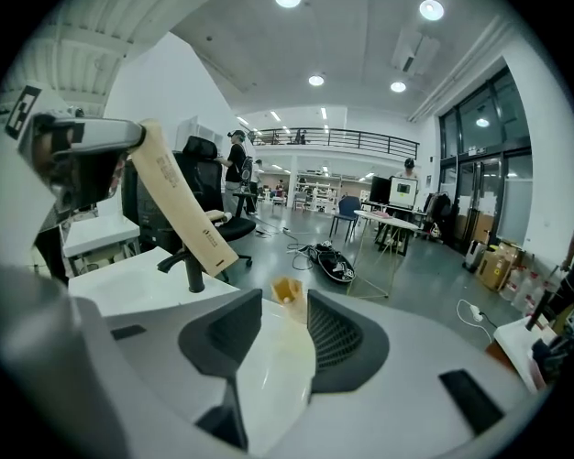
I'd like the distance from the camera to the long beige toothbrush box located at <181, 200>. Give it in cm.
Approx. 12.9 centimetres.
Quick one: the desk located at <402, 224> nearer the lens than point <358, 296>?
Yes.
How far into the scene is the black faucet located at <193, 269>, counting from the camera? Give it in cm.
Approx. 31.9 centimetres.
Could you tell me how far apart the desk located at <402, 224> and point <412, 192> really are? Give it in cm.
Approx. 146.6 centimetres.
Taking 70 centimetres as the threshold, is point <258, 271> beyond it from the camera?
Yes.
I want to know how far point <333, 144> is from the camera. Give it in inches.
Approx. 199.4 inches.
